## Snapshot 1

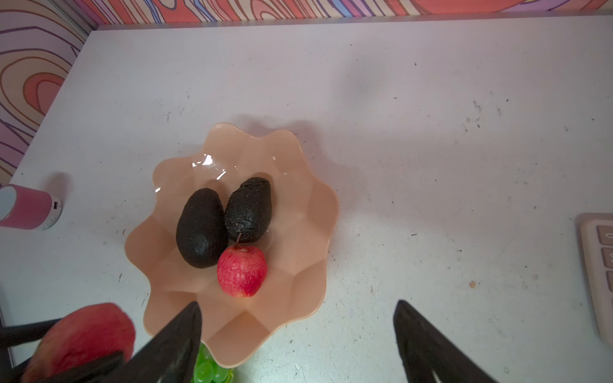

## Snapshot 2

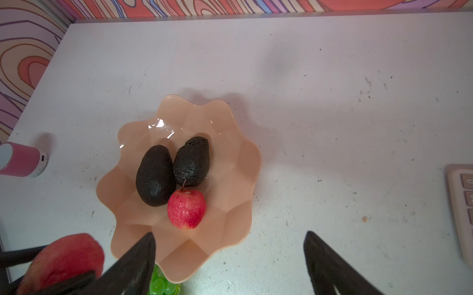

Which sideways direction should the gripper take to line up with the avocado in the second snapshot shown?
left
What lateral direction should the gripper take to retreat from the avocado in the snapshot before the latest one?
right
